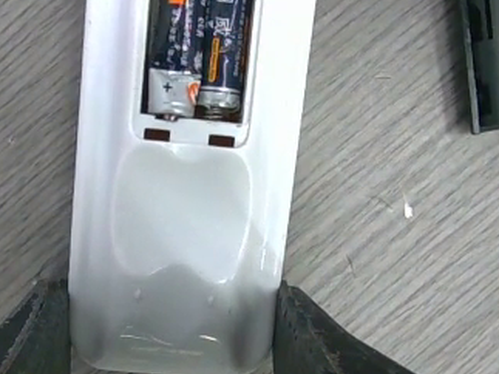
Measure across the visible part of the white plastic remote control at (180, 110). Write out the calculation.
True span ≈ 4.8 cm
Opposite edges: (78, 104), (300, 119)
Apparent span = √((300 − 78)² + (119 − 104)²) = 223 px
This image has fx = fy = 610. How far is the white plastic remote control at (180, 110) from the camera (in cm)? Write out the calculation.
Depth = focal length × true span ÷ apparent span = 610 × 4.8 ÷ 223 = 13.1 cm
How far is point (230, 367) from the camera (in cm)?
13.9
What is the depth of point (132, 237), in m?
0.133
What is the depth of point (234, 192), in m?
0.132
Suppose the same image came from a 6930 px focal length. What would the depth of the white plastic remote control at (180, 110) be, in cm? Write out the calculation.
Depth = focal length × true span ÷ apparent span = 6930 × 4.8 ÷ 223 = 149.2 cm
